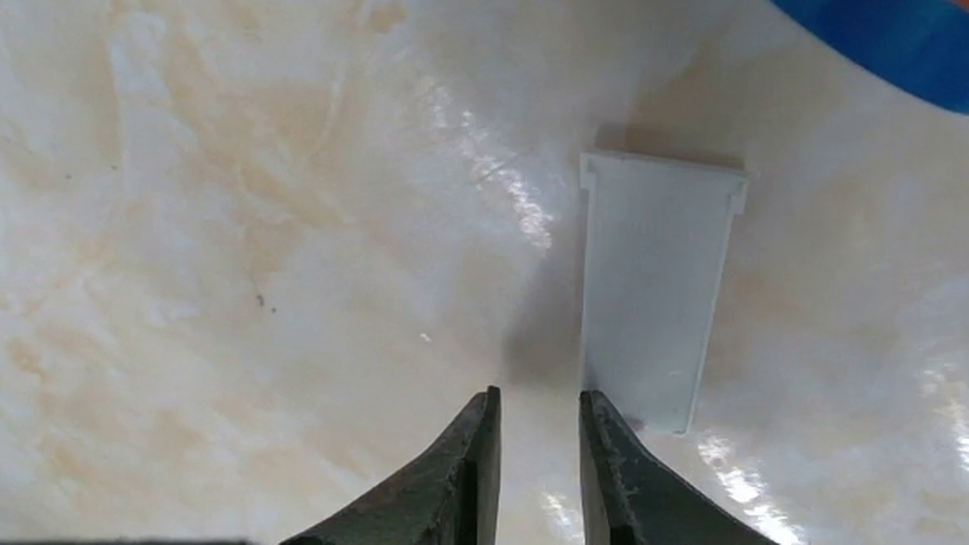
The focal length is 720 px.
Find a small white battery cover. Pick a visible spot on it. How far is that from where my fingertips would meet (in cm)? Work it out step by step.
Where the fingertips would meet: at (539, 403), depth ≈ 14.9 cm
Small white battery cover: at (655, 283), depth ≈ 12.9 cm
Forward = object depth - fingertip depth = 12.9 - 14.9 = -2.0 cm
Right of the fingertips ≈ 2.1 cm
Down from the fingertips ≈ -2.4 cm
Distance = √(forward² + right² + down²) = √((-2.0)² + 2.1² + (-2.4)²) = 3.8 cm
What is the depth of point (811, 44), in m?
0.101
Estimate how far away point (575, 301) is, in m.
0.139
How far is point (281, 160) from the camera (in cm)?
13.9
